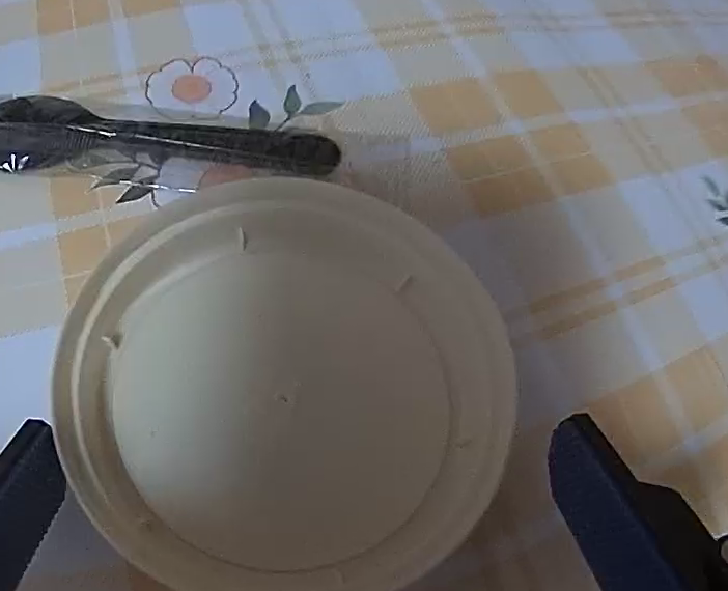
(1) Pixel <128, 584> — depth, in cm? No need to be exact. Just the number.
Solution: 11
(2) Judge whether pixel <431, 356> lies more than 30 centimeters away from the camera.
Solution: no
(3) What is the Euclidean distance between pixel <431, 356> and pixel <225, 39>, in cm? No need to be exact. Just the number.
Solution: 12
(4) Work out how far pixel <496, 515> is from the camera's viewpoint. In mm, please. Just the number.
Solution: 130
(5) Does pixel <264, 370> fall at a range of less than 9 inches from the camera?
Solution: yes
